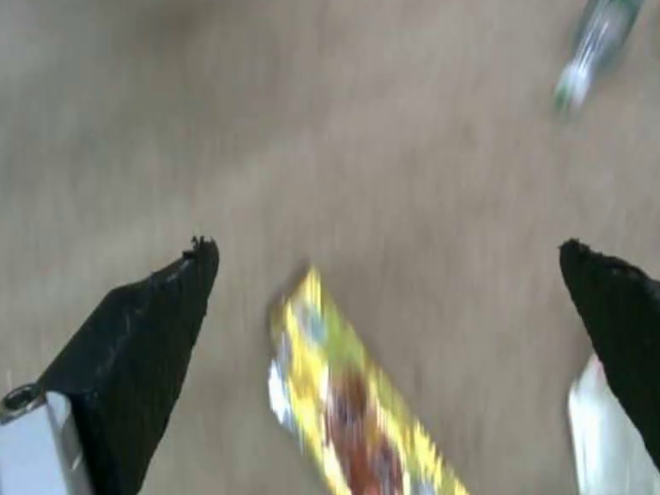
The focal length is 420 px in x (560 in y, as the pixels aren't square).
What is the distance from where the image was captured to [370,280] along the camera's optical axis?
1.272 feet

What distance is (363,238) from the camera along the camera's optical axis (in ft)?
1.332

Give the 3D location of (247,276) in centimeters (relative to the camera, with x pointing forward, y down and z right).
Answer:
(38.8, 2.0, -7.4)

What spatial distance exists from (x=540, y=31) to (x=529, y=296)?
1.026 ft

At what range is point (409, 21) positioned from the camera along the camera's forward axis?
1.786 ft

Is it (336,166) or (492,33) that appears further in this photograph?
(492,33)

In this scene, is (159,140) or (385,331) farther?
(159,140)

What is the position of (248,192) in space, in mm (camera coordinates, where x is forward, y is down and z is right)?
(427, -42, -81)

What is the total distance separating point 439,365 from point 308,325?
116mm

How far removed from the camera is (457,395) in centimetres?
34.4

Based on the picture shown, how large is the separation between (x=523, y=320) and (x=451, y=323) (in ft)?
0.222

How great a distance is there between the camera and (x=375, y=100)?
484 millimetres

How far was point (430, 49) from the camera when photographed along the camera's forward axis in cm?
52.2

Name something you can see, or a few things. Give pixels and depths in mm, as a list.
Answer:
- red-and-white wrapper (617, 461): 293 mm
- gold wrapper (364, 428): 325 mm

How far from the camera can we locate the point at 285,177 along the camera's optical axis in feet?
1.431

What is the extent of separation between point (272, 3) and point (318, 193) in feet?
0.793

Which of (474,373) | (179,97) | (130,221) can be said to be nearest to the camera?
(474,373)

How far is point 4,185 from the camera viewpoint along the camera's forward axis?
16.80 inches
